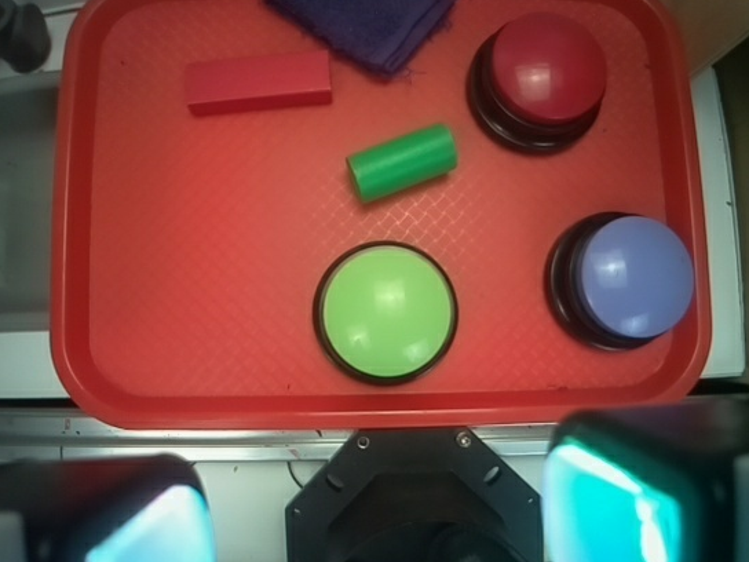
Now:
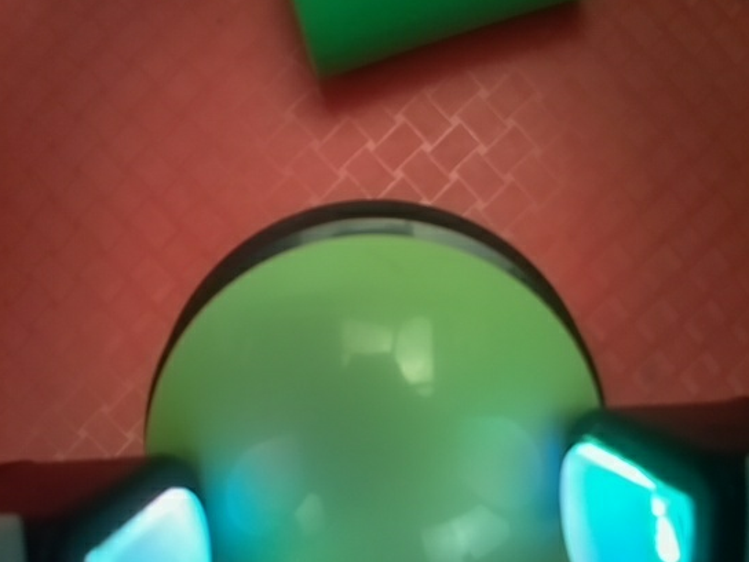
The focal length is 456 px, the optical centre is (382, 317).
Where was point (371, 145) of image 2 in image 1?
[379, 222]
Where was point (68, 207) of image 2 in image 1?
[274, 246]
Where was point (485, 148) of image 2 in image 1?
[417, 222]
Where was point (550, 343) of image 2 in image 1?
[430, 274]
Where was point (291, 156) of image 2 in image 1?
[352, 227]
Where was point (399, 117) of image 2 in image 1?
[388, 213]
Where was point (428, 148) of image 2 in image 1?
[398, 222]
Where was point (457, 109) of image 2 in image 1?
[407, 209]
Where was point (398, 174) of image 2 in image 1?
[388, 232]
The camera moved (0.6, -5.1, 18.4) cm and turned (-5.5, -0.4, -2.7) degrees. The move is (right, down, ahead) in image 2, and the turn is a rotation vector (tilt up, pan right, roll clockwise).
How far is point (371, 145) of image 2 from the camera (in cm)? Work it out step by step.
Same point in image 1: (379, 222)
Lens distortion: small
Without the rotation = (379, 222) rotated by (5.5, 0.4, 2.7) degrees = (388, 175)
Disparity in y = 175 - 145 = 30 px
Pixels from centre = 175 - 317 = -142 px
Depth = (focal length × move down - pixels from centre × move ahead) / disparity = (456 × (-5.1) - (-142) × 18.4) / 30 = (-2325.6 - (-2612.8)) / 30 = 287.2 / 30 = 9.6 cm
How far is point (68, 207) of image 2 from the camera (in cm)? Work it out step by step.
Same point in image 1: (274, 246)
Lens distortion: too large to triangulate
Estimated depth ≈ 9.5 cm
